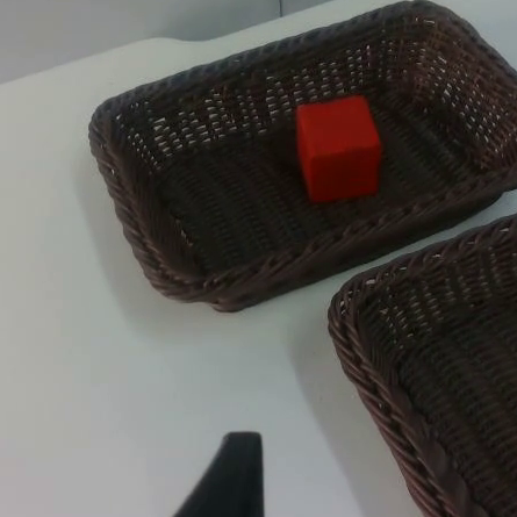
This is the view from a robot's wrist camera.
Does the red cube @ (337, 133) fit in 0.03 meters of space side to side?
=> no
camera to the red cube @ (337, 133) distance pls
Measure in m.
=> 0.481 meters
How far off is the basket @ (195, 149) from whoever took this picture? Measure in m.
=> 0.545 meters
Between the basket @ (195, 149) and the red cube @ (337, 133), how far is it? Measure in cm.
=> 12.2 centimeters
